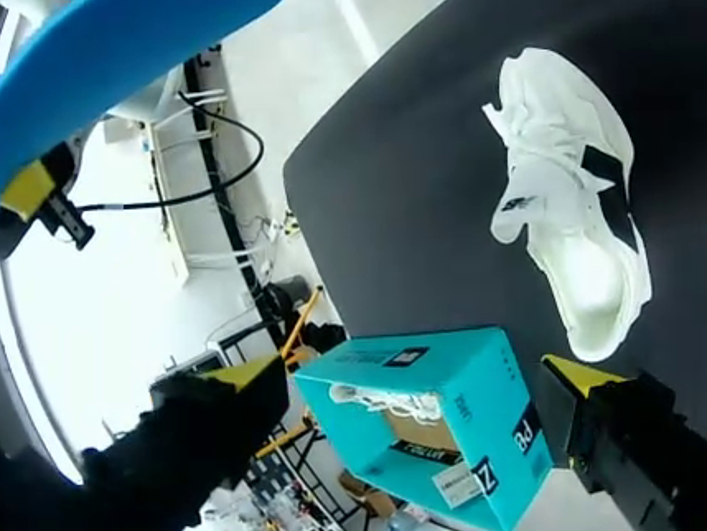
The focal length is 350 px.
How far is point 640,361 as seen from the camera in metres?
0.291

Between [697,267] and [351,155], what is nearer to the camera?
[697,267]

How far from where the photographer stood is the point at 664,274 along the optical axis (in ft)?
0.807

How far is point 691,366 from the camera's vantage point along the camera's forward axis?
9.35 inches

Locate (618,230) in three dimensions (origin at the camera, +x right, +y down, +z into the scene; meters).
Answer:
(0.213, -0.026, 0.220)

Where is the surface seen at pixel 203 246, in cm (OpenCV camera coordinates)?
(-143.8, -15.6, 309.4)

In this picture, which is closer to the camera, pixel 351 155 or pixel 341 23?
pixel 351 155

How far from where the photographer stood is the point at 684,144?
190 millimetres

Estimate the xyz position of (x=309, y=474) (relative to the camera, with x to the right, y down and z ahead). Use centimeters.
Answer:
(-51.9, 207.7, 301.0)

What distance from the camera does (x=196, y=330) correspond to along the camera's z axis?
2.862 m

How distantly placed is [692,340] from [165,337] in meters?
3.235

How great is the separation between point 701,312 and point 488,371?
0.268 m

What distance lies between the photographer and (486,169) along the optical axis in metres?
0.372

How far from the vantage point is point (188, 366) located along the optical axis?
233.9 cm

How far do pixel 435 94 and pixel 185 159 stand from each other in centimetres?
338.5

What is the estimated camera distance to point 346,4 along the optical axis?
1343 mm

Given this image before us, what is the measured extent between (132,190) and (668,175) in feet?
11.488

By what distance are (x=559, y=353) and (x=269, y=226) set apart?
2.514m

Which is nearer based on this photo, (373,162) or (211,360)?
(373,162)

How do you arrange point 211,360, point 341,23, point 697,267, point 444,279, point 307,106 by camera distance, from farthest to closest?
1. point 211,360
2. point 307,106
3. point 341,23
4. point 444,279
5. point 697,267

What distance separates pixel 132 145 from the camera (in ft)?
9.028

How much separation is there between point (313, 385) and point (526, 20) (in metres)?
0.704

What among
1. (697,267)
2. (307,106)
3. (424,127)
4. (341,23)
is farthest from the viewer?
(307,106)
